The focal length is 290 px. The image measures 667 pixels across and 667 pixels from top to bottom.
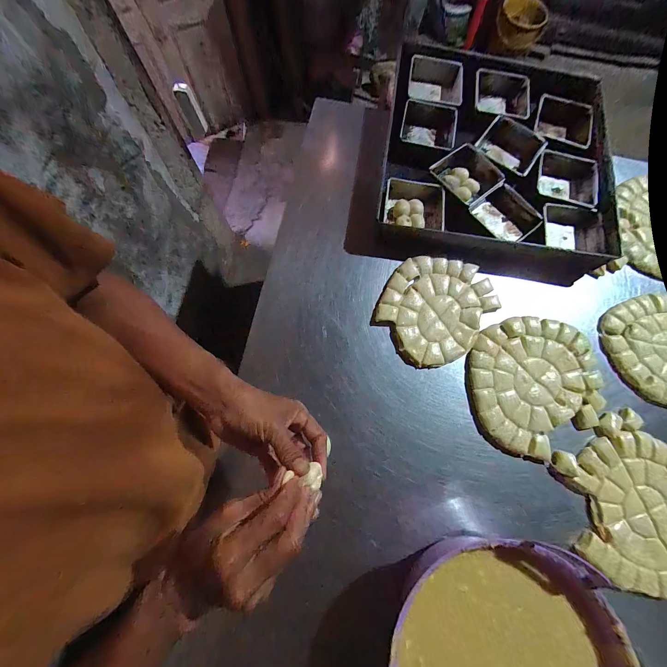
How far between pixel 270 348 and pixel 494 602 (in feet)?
1.554

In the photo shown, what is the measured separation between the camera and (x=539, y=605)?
372mm

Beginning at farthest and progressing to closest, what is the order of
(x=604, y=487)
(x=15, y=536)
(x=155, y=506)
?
1. (x=604, y=487)
2. (x=155, y=506)
3. (x=15, y=536)

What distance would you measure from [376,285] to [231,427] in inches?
14.28

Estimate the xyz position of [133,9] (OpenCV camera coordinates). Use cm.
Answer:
(-65.5, -106.2, 95.2)

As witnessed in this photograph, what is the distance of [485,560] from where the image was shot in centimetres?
38.2

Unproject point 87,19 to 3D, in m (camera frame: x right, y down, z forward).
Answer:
(-0.491, -0.626, 0.578)

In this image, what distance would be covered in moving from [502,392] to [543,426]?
0.086 meters

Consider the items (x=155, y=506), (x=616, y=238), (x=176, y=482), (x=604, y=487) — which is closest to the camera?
(x=155, y=506)

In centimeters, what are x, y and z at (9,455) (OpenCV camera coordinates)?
(-18.3, 6.9, 16.4)

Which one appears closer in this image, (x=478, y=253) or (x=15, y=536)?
(x=15, y=536)

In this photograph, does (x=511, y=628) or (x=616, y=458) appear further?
(x=616, y=458)

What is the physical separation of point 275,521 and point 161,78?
5.670 feet

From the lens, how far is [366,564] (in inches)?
17.76

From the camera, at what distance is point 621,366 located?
524mm

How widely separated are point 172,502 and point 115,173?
77.9 cm

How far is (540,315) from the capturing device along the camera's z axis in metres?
0.548

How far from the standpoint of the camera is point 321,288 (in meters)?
0.557

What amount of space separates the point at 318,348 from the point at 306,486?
27.3cm

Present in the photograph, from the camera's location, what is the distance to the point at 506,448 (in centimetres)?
48.8

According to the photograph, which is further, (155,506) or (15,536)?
(155,506)

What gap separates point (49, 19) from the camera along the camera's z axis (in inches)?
20.17

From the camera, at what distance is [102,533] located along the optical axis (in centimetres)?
22.6
